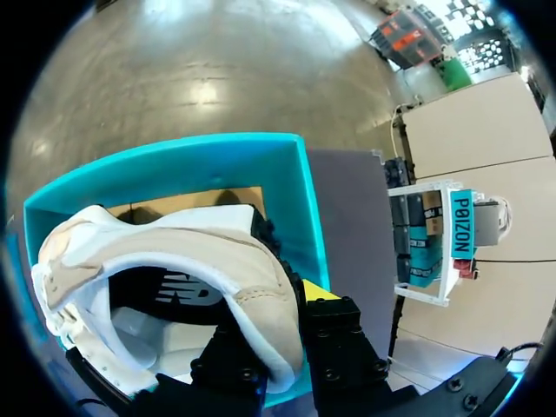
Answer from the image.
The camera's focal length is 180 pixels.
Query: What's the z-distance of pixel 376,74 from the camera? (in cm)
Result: Around 181.2 centimeters.
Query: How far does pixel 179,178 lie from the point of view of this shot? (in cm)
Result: Around 17.3 centimeters.
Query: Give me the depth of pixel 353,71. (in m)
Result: Around 1.587 meters.
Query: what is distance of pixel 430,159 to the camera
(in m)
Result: Around 1.458 meters.
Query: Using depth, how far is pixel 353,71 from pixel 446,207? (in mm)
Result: Around 1835 millimeters.
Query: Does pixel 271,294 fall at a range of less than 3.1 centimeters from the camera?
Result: Nope.
